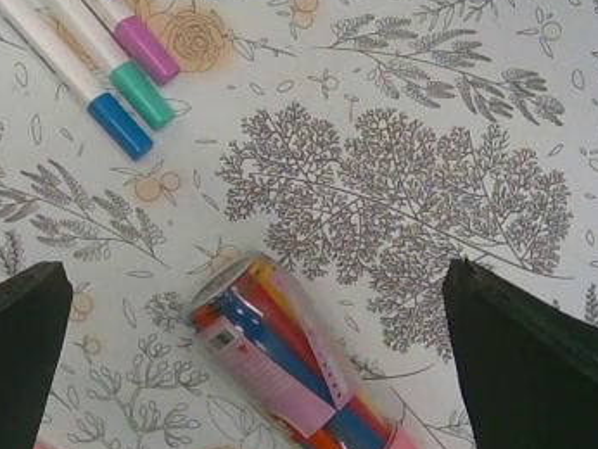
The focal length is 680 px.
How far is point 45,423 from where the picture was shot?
31.0 centimetres

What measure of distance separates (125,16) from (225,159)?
0.242ft

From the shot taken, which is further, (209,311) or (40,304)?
(209,311)

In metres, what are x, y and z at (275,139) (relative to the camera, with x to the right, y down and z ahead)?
(-0.010, -0.037, 0.295)

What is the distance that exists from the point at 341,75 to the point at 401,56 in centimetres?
2.7

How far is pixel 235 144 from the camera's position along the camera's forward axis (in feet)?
0.968

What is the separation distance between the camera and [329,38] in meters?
0.290

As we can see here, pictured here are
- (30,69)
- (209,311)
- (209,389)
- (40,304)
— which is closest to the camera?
(40,304)

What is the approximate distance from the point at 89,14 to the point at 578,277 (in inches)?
9.49

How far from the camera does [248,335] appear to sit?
0.852 feet

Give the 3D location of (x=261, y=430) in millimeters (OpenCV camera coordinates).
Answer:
(-17, 94, 313)

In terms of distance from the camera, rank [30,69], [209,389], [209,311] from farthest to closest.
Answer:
[209,389] > [30,69] > [209,311]

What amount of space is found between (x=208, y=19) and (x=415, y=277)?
0.145 metres

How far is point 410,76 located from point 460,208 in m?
0.061

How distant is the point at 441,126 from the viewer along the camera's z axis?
29.7 centimetres

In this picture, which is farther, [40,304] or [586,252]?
[586,252]

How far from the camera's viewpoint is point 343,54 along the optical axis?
29.1 cm

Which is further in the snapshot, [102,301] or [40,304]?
[102,301]

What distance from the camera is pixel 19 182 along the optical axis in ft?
0.965

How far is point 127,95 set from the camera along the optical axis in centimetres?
28.2

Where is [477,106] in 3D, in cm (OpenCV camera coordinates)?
(7.7, -5.1, 29.6)

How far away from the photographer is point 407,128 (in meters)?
0.296

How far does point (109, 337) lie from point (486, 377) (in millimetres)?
217
